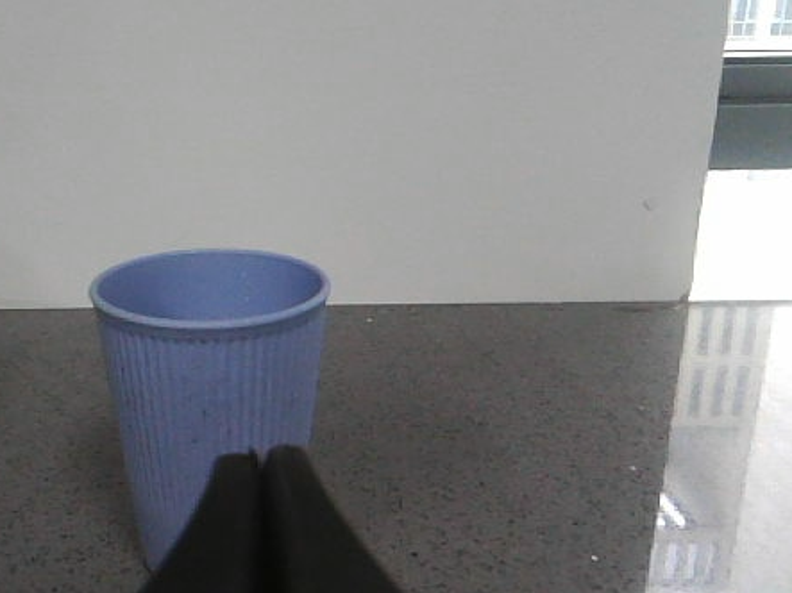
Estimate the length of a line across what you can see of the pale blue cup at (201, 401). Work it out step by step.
Physical size ≈ 6.7 cm
Edges: (118, 419), (318, 378)
Apparent size = √((318 - 118)² + (419 - 378)²) = 204 px
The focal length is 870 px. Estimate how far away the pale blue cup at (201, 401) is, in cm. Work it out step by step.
Distance from the camera = focal length × physical size / apparent size = 870 × 6.7 / 204 = 28.6 cm
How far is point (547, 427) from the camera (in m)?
0.424
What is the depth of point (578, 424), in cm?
42.5
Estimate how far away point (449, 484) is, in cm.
37.5
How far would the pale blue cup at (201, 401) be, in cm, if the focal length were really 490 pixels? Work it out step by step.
Distance from the camera = focal length × physical size / apparent size = 490 × 6.7 / 204 = 16.1 cm
